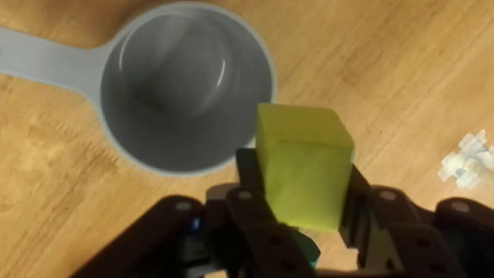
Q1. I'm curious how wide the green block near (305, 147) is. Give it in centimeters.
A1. 3.0 cm

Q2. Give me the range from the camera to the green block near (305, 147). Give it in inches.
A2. 5.3 in

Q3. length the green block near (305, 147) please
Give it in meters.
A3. 0.046 m

